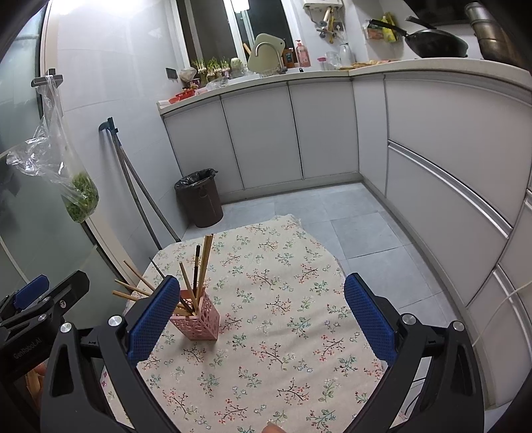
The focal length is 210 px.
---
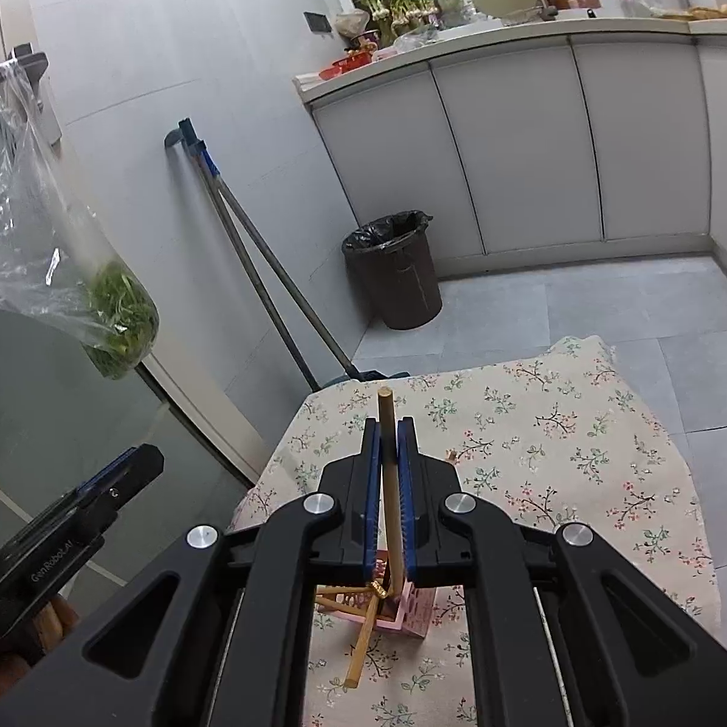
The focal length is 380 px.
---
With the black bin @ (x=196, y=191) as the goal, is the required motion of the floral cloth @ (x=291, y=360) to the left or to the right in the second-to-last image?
left
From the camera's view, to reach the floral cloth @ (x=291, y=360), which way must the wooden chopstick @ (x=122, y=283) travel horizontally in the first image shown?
right
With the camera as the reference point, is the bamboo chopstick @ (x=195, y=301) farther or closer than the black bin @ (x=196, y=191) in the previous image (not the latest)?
closer
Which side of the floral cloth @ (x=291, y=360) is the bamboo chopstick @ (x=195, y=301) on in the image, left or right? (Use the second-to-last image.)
left
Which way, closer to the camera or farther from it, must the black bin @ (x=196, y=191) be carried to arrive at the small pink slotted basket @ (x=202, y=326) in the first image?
closer
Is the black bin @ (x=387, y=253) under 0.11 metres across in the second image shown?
no
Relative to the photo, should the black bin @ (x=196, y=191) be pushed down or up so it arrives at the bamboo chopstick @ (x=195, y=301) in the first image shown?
down
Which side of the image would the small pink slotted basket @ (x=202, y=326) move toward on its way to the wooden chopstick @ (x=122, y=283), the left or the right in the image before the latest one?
left
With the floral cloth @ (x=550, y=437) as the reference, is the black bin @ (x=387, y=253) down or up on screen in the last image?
up
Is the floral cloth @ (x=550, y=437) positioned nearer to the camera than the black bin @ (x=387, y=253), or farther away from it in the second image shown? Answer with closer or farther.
closer
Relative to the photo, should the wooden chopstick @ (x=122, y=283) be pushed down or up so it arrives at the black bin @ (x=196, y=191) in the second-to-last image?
up
